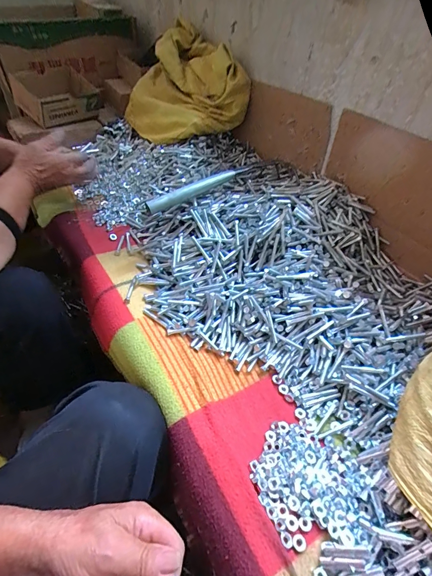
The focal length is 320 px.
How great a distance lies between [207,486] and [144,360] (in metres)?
0.183

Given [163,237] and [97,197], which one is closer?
[163,237]

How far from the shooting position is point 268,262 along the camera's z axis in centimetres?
55.8

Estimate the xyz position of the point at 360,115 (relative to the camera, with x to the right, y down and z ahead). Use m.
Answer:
(0.241, -0.287, 0.532)

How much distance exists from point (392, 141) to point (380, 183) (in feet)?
0.221

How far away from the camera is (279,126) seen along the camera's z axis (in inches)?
26.54

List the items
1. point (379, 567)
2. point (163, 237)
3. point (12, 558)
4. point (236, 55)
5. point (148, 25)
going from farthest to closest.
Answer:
point (148, 25) > point (236, 55) > point (163, 237) > point (379, 567) > point (12, 558)

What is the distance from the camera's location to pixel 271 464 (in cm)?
38.5

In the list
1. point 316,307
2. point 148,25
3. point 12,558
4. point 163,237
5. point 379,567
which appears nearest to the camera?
point 12,558

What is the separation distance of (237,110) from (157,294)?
1.543 ft

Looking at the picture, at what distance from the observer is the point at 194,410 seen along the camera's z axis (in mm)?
416

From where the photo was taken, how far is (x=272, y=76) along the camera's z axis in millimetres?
646

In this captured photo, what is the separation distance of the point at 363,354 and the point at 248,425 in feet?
0.622

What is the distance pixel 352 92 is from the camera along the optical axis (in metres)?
0.535

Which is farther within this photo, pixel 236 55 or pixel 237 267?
pixel 236 55

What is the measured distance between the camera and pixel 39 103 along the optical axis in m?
0.837

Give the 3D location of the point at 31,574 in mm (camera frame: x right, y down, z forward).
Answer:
(-153, 237, 265)

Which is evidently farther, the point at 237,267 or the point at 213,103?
the point at 213,103

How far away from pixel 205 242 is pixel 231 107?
360 mm

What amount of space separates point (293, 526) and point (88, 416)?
255 mm

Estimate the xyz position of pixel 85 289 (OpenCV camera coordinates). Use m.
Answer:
(-0.235, 0.003, 0.573)

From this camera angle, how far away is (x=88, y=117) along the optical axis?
927 millimetres

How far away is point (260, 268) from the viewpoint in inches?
21.81
